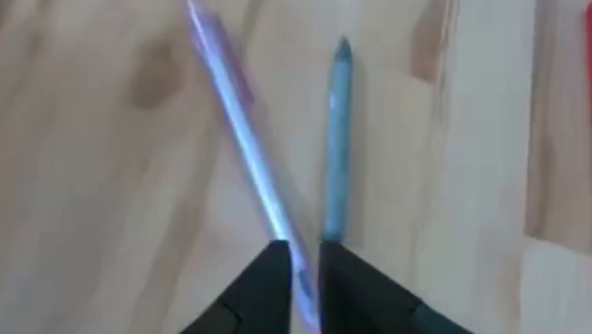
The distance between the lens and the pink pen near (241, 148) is 18cm.
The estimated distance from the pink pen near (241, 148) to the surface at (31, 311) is 9cm.
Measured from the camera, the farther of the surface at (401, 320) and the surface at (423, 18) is the surface at (423, 18).
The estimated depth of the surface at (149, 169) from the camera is 17cm.
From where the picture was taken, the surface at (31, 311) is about 14cm away.
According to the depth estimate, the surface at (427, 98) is 20cm from the camera.
